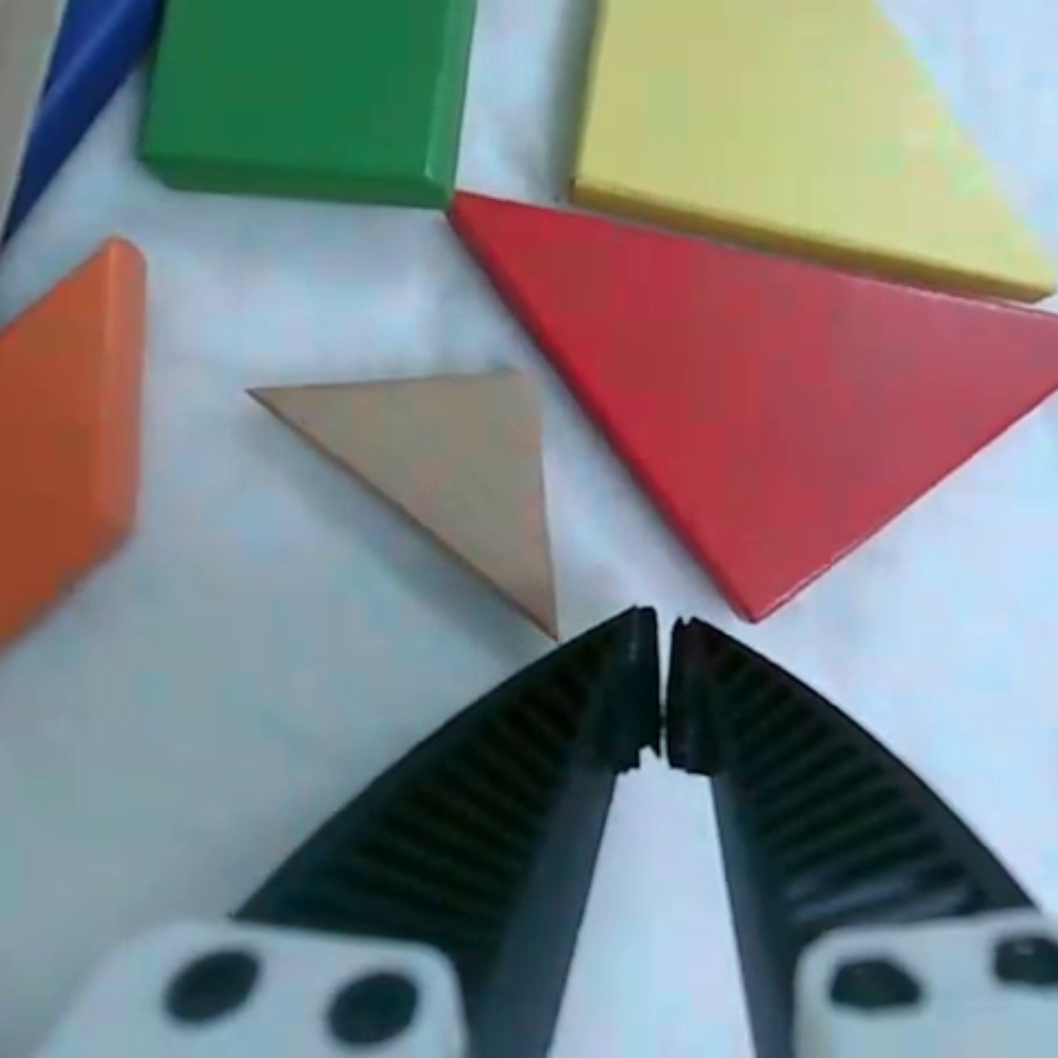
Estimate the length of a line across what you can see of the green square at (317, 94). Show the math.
Physical size ≈ 3.8 cm
Endpoints: (150, 82), (464, 105)
Size in the image = √((464 - 150)² + (105 - 82)²) = 315 px
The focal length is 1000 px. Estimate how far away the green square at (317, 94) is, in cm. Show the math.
Distance = focal length · physical size / size in the image = 1000 · 3.8 / 315 = 12.1 cm
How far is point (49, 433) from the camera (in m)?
0.123
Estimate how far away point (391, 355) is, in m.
0.136
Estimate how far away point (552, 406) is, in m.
0.138
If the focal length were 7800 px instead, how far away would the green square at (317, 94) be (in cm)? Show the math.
Distance = focal length · physical size / size in the image = 7800 · 3.8 / 315 = 94.1 cm
